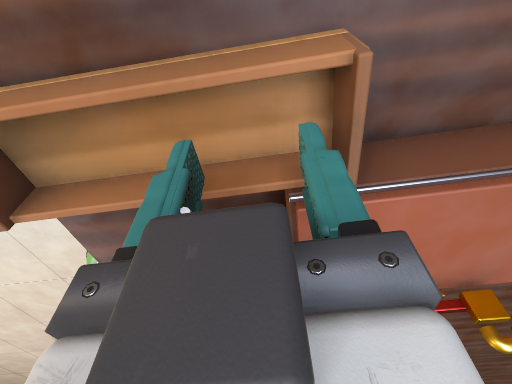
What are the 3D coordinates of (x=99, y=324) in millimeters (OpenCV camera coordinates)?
(-38, 32, 65)

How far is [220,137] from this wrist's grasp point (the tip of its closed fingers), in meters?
0.06

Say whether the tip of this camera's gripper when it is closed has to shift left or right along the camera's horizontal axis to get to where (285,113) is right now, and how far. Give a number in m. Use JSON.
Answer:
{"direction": "right", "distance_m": 0.027}

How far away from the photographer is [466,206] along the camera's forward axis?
192mm

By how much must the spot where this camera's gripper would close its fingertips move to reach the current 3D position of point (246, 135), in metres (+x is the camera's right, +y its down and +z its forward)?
(-0.003, -0.022, 0.055)

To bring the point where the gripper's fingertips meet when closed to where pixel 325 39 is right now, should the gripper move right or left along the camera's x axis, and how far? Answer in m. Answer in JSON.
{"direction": "right", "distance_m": 0.046}

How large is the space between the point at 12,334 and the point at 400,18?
356.3cm

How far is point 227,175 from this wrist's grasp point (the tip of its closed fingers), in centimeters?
5.9

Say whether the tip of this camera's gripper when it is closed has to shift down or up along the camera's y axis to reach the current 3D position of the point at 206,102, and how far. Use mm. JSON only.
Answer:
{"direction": "up", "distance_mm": 41}

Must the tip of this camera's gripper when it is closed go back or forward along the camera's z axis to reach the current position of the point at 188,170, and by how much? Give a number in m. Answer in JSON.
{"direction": "back", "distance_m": 0.027}

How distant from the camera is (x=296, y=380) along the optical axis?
0.108 feet

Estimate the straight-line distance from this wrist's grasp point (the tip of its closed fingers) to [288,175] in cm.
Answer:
5.3

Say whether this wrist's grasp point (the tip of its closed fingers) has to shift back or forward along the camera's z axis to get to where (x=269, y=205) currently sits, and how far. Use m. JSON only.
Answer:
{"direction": "back", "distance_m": 0.100}

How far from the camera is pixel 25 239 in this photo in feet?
5.19

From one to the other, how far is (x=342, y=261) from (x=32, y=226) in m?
1.94

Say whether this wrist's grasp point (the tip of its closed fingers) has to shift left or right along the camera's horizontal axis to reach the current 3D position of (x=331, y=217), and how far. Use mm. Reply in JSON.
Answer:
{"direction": "right", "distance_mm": 31}

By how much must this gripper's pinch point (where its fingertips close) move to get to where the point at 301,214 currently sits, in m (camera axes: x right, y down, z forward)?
(0.037, 0.039, 0.037)

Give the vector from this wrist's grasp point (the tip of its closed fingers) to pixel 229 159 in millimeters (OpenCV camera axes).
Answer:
(-18, -4, 70)

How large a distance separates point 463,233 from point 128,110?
27.4 centimetres

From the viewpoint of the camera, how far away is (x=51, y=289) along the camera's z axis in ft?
6.43
